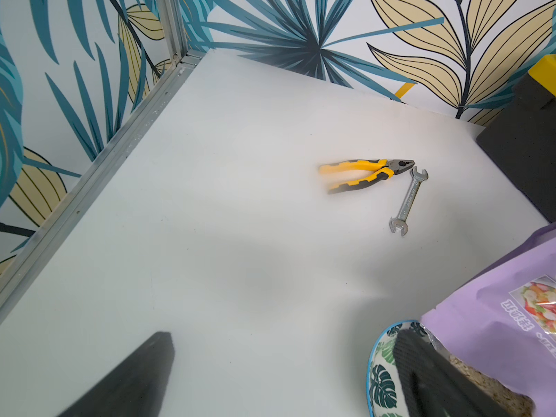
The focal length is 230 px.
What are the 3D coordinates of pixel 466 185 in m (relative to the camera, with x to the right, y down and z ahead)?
(0.346, -0.040, 0.418)

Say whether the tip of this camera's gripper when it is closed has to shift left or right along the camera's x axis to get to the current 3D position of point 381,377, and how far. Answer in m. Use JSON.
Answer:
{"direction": "right", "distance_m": 0.092}

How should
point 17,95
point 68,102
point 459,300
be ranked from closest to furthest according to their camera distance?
1. point 459,300
2. point 17,95
3. point 68,102

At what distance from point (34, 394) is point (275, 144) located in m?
0.392

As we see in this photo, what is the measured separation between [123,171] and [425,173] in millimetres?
494

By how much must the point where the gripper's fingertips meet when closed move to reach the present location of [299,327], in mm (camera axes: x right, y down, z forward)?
(23, 80, 177)

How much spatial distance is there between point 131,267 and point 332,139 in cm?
36.5

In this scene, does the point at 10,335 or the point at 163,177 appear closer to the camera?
the point at 10,335

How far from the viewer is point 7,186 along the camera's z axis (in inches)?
11.41

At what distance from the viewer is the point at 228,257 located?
0.303 metres

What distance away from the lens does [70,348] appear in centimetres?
24.0

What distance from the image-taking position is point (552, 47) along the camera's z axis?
40.7 cm

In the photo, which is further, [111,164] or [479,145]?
[479,145]

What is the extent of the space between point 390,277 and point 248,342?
20.0 centimetres

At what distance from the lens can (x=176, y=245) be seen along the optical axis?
303mm

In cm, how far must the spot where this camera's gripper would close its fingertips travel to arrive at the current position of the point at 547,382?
18.4

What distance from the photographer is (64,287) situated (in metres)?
0.265

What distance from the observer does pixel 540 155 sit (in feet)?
1.255

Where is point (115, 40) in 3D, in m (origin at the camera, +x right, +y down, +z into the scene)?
(-0.270, -0.262, 0.392)

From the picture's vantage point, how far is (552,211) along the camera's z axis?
1.268ft

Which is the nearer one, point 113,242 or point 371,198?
point 113,242

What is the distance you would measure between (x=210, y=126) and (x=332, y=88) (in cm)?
28.2

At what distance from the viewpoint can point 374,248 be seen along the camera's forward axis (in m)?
0.334

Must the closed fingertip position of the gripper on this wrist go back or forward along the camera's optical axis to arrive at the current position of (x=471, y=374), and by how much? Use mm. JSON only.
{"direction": "forward", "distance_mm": 85}

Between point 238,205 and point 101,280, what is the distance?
0.592ft

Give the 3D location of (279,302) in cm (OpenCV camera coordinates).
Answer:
(0.2, 10.7, 28.4)

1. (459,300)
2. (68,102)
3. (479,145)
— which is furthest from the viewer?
(479,145)
